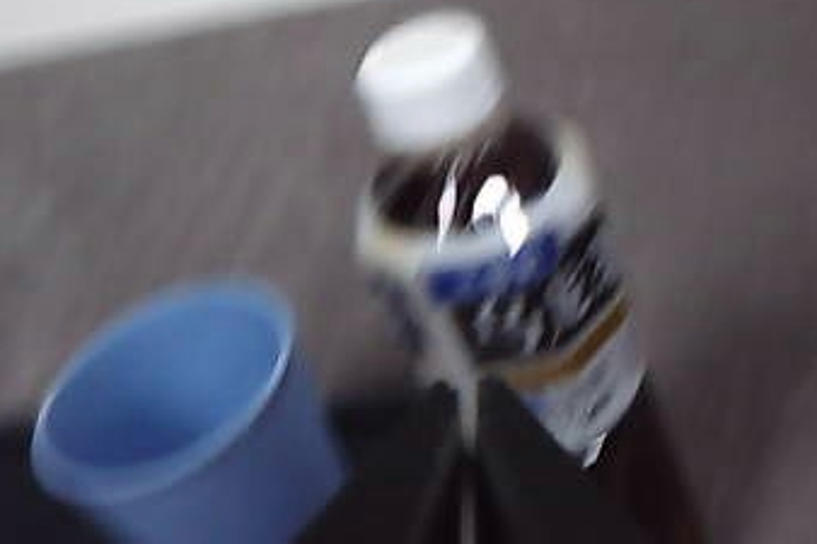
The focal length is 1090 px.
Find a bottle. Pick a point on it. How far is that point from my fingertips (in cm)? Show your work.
Where the fingertips would meet: at (470, 415), depth ~ 12.3 cm
Bottle: at (482, 247), depth ~ 24.5 cm
Ahead = object depth - fingertip depth = 24.5 - 12.3 = 12.2 cm
Right of the fingertips ~ 0.4 cm
Down from the fingertips ~ -0.8 cm
Distance = sqrt(ahead**2 + right**2 + down**2) = sqrt(12.2**2 + 0.4**2 + (-0.8)**2) = 12.2 cm
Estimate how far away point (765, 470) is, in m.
0.379
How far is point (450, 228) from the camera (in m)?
0.247
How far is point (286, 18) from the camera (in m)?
0.807
